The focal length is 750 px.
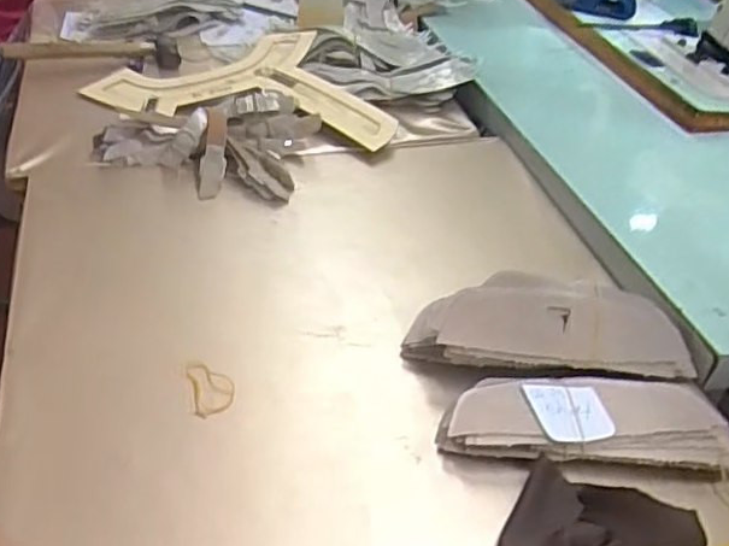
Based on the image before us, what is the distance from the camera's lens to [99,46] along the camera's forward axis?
93.7 centimetres

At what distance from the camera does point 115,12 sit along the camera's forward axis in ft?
3.28

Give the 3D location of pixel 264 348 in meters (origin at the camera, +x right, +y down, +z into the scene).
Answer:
(-0.079, 0.060, 0.584)

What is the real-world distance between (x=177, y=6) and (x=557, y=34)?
1.755ft

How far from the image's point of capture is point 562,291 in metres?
0.59

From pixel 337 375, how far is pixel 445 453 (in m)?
0.10

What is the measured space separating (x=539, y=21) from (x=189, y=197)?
0.64 meters

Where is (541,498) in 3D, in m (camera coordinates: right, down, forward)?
(0.114, 0.146, 0.500)

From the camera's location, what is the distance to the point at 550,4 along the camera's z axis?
1.11m

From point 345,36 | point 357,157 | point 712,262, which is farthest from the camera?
point 712,262

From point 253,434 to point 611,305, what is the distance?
0.933 feet

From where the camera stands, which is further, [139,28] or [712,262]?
[712,262]

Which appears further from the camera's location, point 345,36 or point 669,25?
point 669,25

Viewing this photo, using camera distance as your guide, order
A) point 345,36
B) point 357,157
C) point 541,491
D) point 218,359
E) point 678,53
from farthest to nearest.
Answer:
1. point 678,53
2. point 345,36
3. point 357,157
4. point 218,359
5. point 541,491

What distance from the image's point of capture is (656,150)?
112.9 centimetres

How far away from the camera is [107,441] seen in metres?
0.50

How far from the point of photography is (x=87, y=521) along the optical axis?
0.46 metres

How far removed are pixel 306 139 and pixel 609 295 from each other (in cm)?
36.7

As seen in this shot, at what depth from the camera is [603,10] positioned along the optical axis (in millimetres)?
1076

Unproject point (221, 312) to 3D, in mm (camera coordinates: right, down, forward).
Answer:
(-120, 33, 613)

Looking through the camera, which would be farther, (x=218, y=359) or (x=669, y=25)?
(x=669, y=25)

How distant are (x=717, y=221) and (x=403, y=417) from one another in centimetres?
88.5

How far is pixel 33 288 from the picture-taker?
603 mm
